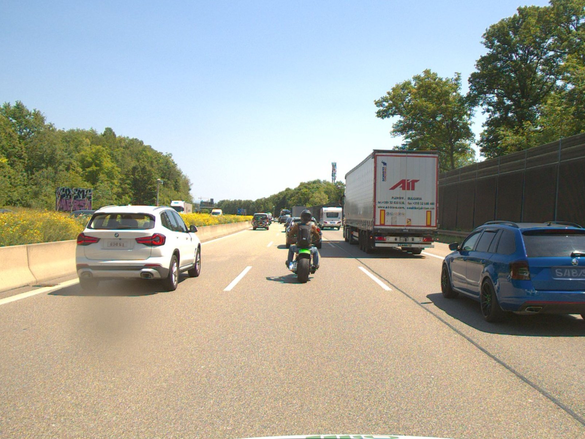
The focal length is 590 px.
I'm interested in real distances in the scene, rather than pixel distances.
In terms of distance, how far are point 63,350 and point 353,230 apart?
2707cm

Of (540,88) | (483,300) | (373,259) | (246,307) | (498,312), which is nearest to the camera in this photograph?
(498,312)

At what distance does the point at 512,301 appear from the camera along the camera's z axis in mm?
7900

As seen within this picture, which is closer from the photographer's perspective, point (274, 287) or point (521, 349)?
point (521, 349)

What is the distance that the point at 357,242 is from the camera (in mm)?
33342

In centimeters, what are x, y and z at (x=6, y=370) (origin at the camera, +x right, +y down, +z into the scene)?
(-281, 142, 596)

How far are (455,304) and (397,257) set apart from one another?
40.4 ft

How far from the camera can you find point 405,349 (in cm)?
694

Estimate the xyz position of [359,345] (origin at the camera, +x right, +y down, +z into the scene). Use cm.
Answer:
(81, 144, 705)

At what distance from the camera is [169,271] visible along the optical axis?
11.7m

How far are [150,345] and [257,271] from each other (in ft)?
31.7

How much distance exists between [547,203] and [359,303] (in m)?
20.1

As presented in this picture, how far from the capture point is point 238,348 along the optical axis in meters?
6.92

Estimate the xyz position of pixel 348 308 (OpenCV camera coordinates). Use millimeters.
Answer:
(958, 1431, 9945)

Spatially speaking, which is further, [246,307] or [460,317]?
[246,307]

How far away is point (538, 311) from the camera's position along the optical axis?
765 cm

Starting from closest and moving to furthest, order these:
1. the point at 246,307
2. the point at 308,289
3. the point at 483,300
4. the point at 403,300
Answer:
the point at 483,300
the point at 246,307
the point at 403,300
the point at 308,289

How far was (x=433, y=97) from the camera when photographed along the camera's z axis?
75.7 m

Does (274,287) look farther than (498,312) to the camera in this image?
Yes

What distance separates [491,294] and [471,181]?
32278 mm

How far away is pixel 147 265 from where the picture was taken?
10710mm

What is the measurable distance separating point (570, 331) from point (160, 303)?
6671 millimetres

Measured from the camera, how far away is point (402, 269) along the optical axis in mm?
17848
